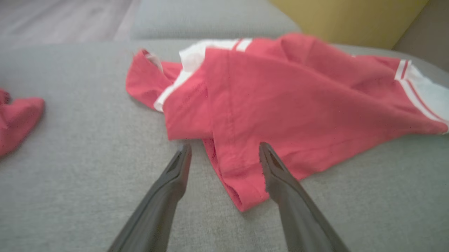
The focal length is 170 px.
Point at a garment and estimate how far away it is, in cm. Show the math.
Location: (281, 105)
Edge pixels: (279, 37), (300, 179)
Span in pixels = √((300 − 279)² + (179 − 37)²) = 144 px
True span ≈ 11.7 cm
Distance = focal length × true span ÷ span in pixels = 170 × 11.7 ÷ 144 = 13.8 cm
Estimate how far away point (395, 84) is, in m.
0.243
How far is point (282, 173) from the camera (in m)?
0.080
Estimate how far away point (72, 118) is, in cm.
16.8
